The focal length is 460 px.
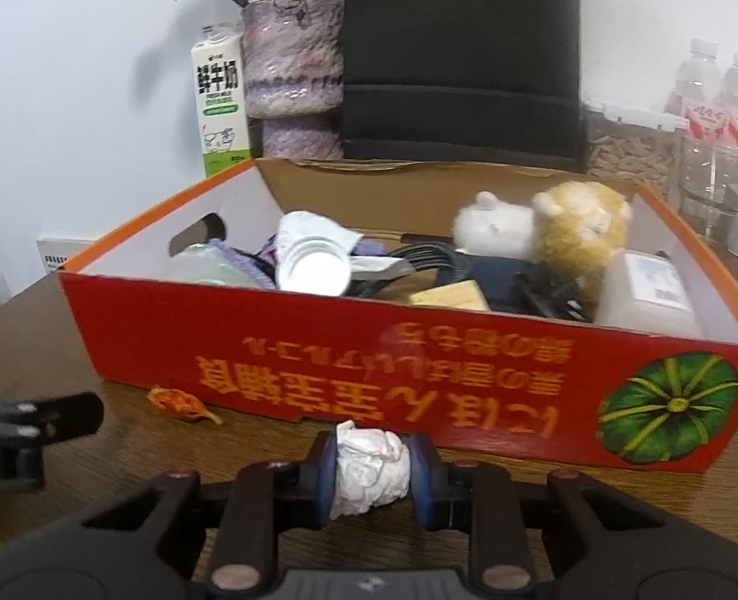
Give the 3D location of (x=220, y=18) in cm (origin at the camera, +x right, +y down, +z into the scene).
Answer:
(-23.4, -44.9, 60.2)

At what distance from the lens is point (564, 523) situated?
70 mm

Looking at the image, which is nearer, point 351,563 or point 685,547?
point 685,547

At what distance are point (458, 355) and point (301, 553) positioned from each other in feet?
0.30

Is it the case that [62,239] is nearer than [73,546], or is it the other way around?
[73,546]

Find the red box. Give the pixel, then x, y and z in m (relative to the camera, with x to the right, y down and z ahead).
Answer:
[434,375], at (0.024, 0.027, 0.166)

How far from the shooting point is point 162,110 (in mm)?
719

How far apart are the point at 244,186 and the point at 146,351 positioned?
20.4 centimetres

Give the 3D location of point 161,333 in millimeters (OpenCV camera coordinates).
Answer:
(-95, 14, 196)

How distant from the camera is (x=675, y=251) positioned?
0.759 feet

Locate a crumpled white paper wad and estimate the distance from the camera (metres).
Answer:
[369,469], 0.129 metres

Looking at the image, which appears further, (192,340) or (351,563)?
(192,340)

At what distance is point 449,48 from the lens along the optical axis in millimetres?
425

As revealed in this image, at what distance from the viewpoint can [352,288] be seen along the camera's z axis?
0.27m

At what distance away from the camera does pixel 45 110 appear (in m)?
0.82

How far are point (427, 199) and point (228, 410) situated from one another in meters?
0.24

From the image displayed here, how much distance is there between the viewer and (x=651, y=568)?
0.157ft

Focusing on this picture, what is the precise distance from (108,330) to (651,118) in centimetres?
49.0

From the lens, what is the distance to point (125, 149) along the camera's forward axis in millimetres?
790
